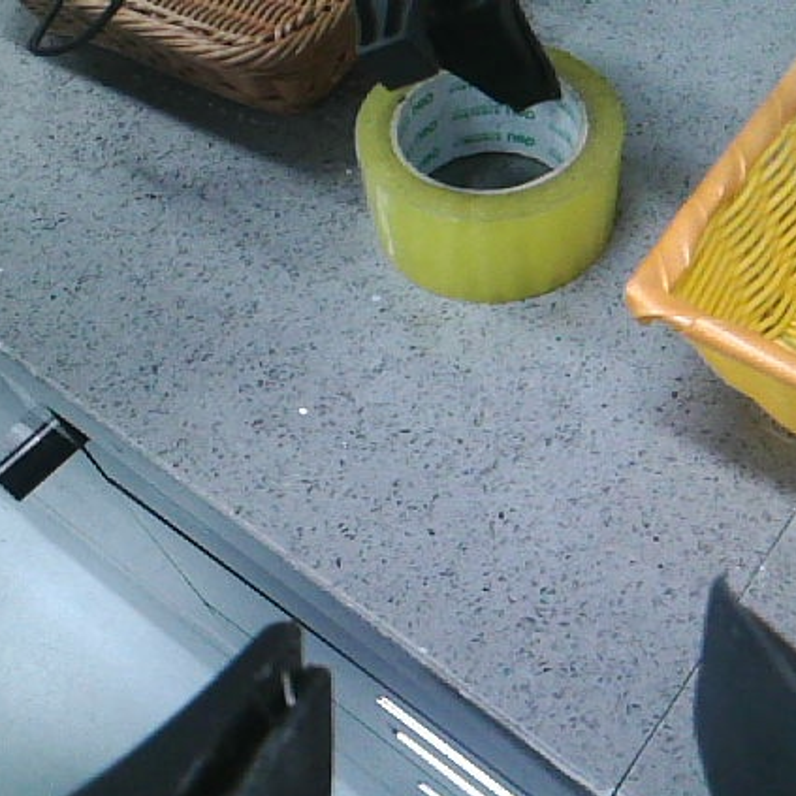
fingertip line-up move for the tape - Left: 0.014 metres; up: 0.011 metres
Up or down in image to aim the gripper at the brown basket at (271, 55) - Up
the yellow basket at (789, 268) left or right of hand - Right
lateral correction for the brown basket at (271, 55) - Left
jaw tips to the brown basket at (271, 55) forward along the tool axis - 0.318 metres
